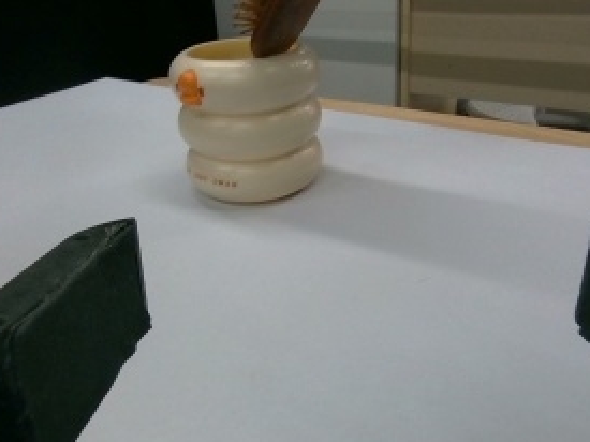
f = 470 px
Depth to pixel 335,71, please. Tell me briefly.
Pixel 335,71 lies at roughly 62.2 inches from the camera.
Can you tell how far pixel 164,112 is from the camera? Tell me briefly.
The depth of pixel 164,112 is 21.3 inches.
Which of pixel 511,108 and pixel 505,264 is at the front, depth-wise? Tell me briefly.
Pixel 511,108 and pixel 505,264 differ in depth, and the closer of them is pixel 505,264.
Say how far pixel 335,71 is from pixel 164,112. Tell me briefly.
A straight line from pixel 335,71 to pixel 164,112 would be 45.2 inches long.
Which one is deeper in the image, pixel 153,69 or pixel 397,348? Tell me briefly.
Of pixel 397,348 and pixel 153,69, the one with the larger depth is pixel 153,69.
